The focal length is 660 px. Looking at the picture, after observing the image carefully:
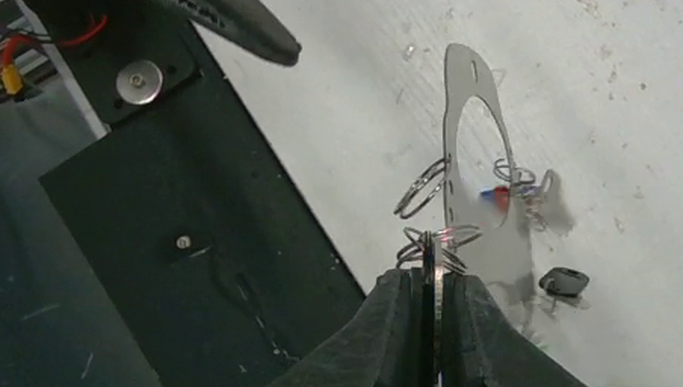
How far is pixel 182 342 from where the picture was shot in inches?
16.56

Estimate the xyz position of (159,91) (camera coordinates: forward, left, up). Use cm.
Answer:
(44.3, 11.4, 6.5)

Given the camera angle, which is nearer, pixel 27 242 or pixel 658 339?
pixel 658 339

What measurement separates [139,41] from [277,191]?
133 mm

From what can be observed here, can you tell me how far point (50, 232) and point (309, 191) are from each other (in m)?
0.165

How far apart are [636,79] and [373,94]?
0.172 metres

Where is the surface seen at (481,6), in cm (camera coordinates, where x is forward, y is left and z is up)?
(42.5, -9.3, 12.3)

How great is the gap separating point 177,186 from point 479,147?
0.633 ft

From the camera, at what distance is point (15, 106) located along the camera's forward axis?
18.08 inches

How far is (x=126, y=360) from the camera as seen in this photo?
16.78 inches

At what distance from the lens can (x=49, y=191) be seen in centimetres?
44.5

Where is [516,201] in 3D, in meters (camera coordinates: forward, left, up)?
(0.402, -0.110, -0.005)

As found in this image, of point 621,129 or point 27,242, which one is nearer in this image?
point 621,129

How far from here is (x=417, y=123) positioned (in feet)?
1.380

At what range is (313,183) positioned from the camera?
425 mm

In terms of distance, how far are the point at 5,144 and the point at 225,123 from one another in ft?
0.468

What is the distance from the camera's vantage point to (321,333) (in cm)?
41.1

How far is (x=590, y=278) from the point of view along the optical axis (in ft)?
1.285

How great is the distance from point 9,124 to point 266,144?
0.549ft

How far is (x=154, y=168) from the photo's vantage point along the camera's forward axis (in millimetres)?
438
